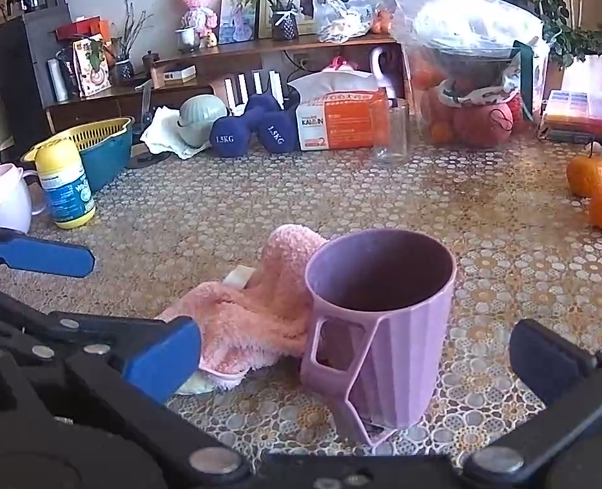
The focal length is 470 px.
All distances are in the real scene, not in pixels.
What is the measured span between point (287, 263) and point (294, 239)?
0.061 ft

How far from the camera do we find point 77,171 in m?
0.569

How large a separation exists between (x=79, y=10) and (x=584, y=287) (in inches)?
117.26

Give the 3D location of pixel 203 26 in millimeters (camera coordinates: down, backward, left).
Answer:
(-1040, -2123, 495)

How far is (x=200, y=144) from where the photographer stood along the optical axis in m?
0.758

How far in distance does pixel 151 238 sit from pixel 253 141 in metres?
0.304

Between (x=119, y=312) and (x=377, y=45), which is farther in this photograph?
(x=377, y=45)

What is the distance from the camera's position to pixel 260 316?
31.8 cm

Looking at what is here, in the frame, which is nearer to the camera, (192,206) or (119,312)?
(119,312)

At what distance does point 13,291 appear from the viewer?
1.570 feet

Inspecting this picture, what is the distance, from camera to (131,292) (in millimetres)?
443

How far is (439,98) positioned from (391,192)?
18.9 cm

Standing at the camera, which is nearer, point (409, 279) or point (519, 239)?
point (409, 279)

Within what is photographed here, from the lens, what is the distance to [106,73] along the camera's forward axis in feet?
7.914

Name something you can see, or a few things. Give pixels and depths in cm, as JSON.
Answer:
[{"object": "mauve ribbed mug", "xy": [381, 319], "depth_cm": 20.3}, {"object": "yellow-capped bottle", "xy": [66, 183], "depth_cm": 55.8}, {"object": "crumpled pink towel", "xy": [252, 312], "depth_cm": 31.8}]

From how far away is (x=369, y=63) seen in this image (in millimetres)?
1825

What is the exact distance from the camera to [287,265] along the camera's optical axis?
0.327m

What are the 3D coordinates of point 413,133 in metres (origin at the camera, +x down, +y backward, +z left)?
(-0.168, -0.699, -0.169)
